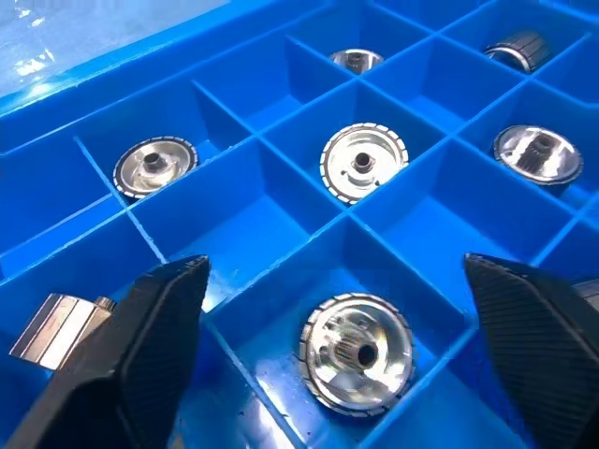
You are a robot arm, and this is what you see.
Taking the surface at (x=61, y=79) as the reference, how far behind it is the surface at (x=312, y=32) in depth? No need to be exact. about 5cm
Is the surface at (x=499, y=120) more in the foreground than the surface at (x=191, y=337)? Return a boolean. false
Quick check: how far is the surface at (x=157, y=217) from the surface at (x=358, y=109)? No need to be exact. about 10cm
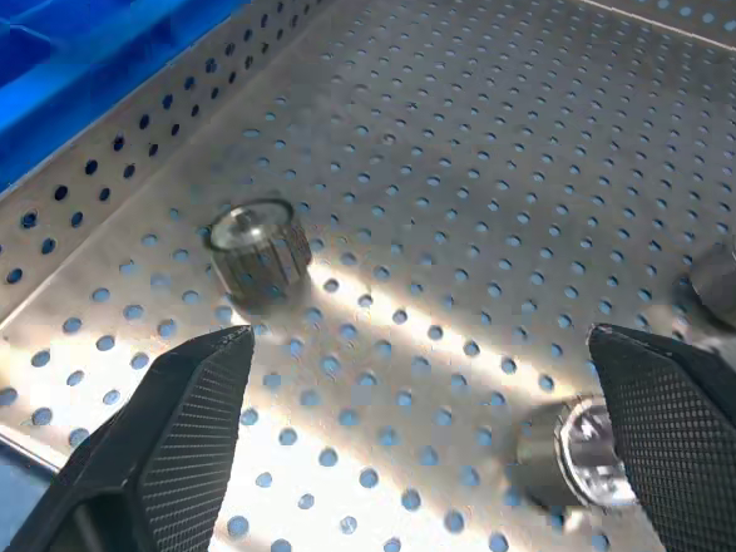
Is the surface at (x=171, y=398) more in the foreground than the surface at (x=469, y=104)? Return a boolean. true
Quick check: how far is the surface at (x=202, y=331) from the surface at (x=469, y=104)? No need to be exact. about 21cm
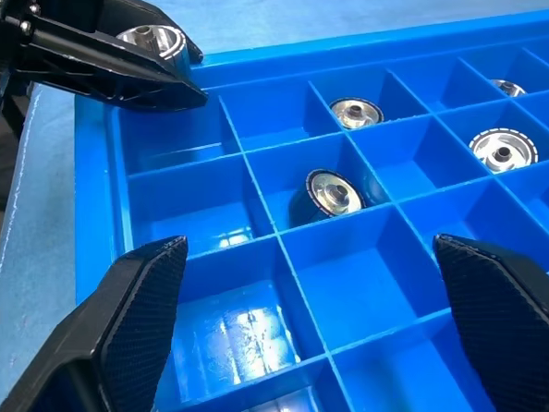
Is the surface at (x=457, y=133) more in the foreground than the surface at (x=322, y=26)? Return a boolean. true
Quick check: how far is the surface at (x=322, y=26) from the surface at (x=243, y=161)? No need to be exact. about 26cm
